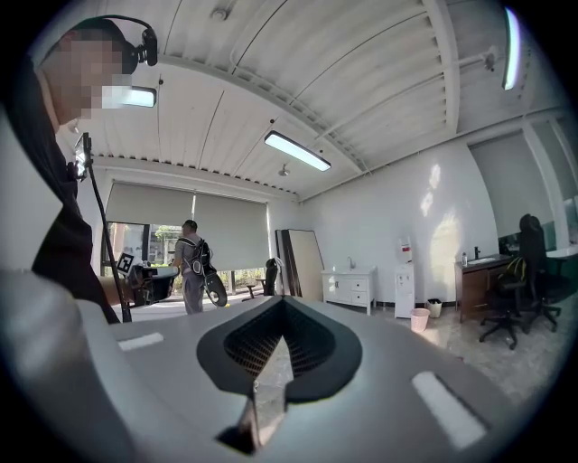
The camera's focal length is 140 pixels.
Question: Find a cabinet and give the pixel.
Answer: (350, 288)

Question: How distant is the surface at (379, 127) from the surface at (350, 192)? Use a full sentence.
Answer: distance from the surface at (350, 192) to the surface at (379, 127) is roughly 1.54 metres

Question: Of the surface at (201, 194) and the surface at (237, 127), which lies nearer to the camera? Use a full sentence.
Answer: Of the surface at (201, 194) and the surface at (237, 127), the camera is closer to the surface at (237, 127).

